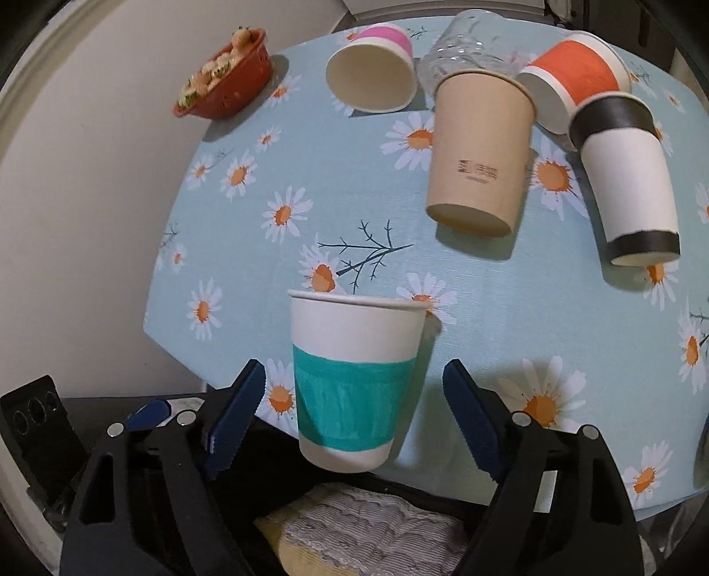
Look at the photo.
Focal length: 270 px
**From the camera, how far is the teal-banded cup near 355,381 in centimeters? Tell me briefly.**
Roughly 11.2 centimetres.

**Along the optical axis, what's the offset from the point at 435,311 to the point at 258,270 in centimeters? Answer in a sentence.**
My estimate is 6.7 centimetres.

**Say how far the point at 398,93 is from the teal-banded cup near 355,381. Report lengths in centimeters. Tell me briefly.**
roughly 21.6 centimetres

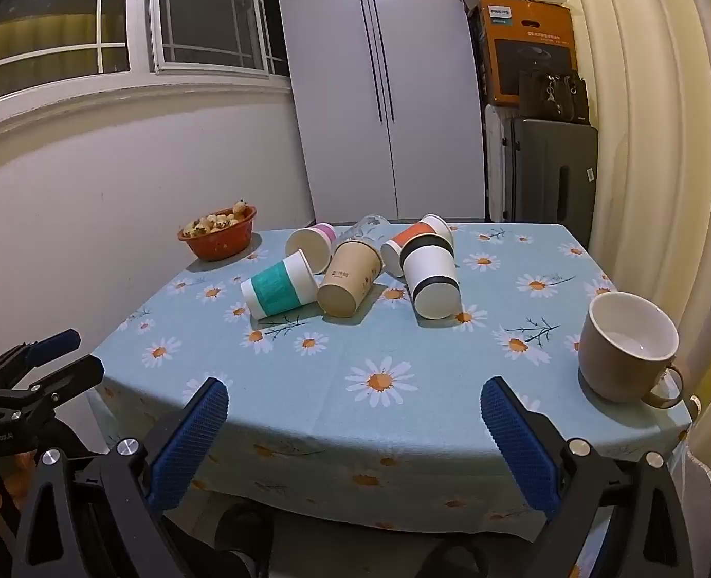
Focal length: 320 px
**From the camera, how far is the floral tablecloth near 382,406 in centimeters? Tell me briefly.**
Roughly 26.0 centimetres.

**Say how far the brown cup near 348,278 is from the black-banded white cup near 431,277. Report lengths in centimeters. Tell me briefly.**
roughly 9.5 centimetres

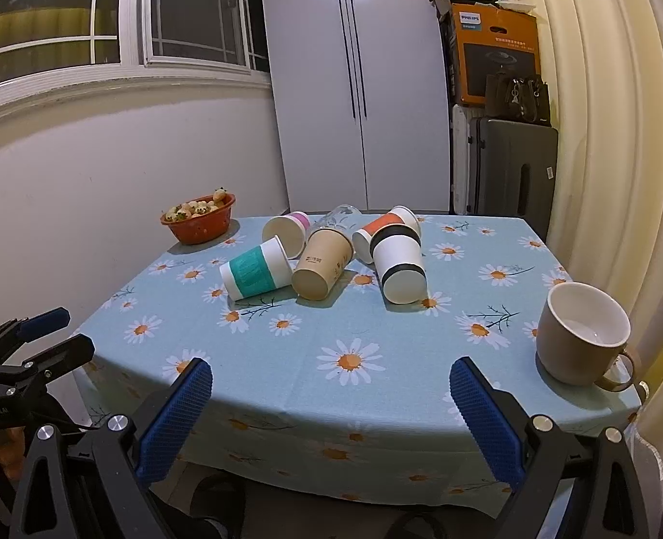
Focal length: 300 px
**From the camera, how far is the teal-banded white cup near 255,269 in centimeters? Tell me briefly.**
Roughly 37.6 centimetres.

**Say how far the orange-banded cup near 371,231 is from the black-banded white cup near 399,263. Report lengths in centimeters. Tell me briefly.**
roughly 10.8 centimetres

